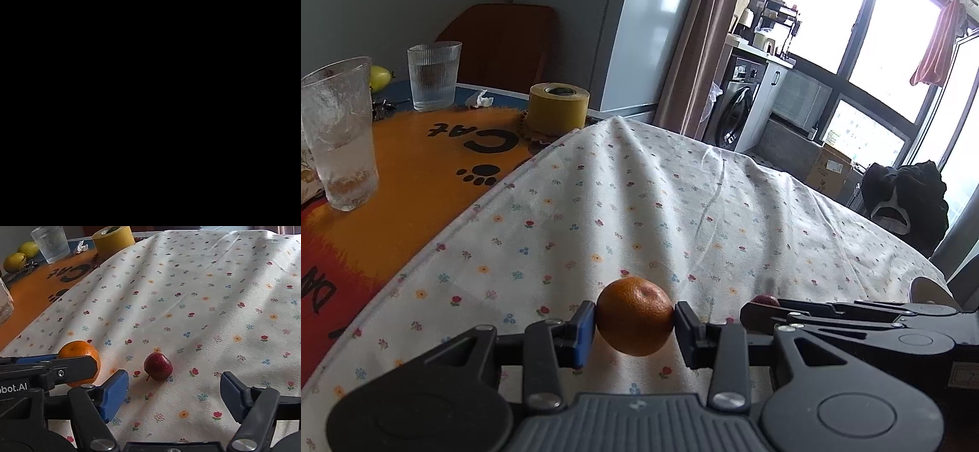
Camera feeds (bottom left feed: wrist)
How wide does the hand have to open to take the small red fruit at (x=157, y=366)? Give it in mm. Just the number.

25

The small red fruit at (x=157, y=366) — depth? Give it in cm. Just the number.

20

